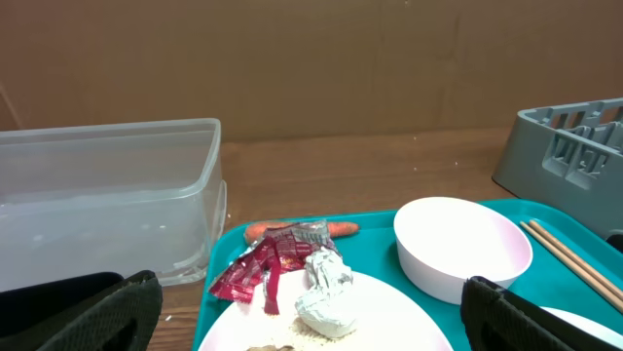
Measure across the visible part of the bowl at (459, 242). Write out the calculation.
Real size: about 11.7 cm
Edge pixels: (401, 264), (514, 225)
Apparent size = sqrt((514 - 401)^2 + (264 - 225)^2) = 120 px
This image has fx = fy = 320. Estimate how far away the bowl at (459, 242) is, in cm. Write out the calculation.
Depth = focal length * real size / apparent size = 320 * 11.7 / 120 = 31.2 cm
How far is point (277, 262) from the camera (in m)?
0.28
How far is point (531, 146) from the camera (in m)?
0.41
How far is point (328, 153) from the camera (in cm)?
55.3
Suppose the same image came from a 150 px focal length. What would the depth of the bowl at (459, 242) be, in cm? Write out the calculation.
Depth = focal length * real size / apparent size = 150 * 11.7 / 120 = 14.6 cm
